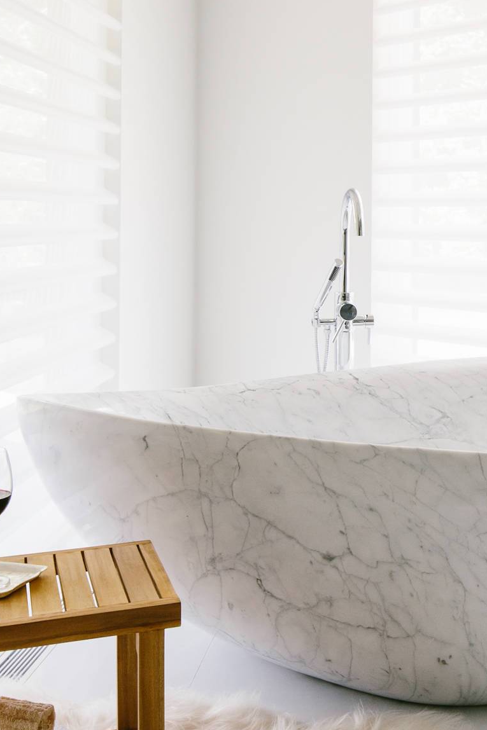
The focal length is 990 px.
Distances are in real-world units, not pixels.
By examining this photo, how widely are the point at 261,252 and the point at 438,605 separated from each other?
6.65 feet

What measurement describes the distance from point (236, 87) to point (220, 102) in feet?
0.31

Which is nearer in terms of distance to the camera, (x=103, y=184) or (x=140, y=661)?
(x=140, y=661)

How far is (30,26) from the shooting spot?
107 inches

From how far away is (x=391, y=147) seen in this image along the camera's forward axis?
3.38 m

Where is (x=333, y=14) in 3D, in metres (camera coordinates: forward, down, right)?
(3.41, -1.26, 0.32)

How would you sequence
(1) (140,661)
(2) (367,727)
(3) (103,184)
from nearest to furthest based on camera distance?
1. (1) (140,661)
2. (2) (367,727)
3. (3) (103,184)

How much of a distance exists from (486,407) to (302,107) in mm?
1416

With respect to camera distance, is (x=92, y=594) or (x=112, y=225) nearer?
(x=92, y=594)

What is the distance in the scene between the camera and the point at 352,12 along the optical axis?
3361 millimetres

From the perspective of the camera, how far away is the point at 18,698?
1.97 meters

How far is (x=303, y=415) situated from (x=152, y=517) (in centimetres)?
77

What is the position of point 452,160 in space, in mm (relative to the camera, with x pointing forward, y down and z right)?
(3167, -676, 692)

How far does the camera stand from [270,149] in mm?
3634

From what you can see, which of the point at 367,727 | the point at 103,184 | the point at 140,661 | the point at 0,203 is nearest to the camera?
the point at 140,661

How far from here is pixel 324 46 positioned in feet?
11.3

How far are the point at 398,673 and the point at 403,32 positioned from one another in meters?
2.20

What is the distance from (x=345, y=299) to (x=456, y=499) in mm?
1336

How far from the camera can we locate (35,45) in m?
2.73

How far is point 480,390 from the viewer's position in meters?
2.71

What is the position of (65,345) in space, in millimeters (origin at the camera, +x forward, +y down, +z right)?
(2923, -64, -512)

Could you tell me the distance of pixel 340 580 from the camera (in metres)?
1.92
